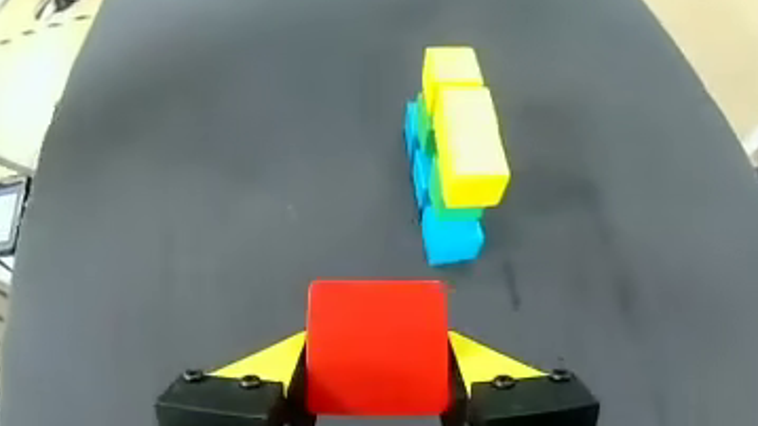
**Question:** Suppose a leash fixed at the camera lets a toy go as far as the blue cube at (452, 243) at most. Could the toy get to the red cube at (376, 340)?
(A) no (B) yes
**Answer:** (B)

**Question:** If depth keying removed only the more distant of the blue cube at (452, 243) and the red cube at (376, 340), would the red cube at (376, 340) disappear from the picture?
(A) yes (B) no
**Answer:** (B)

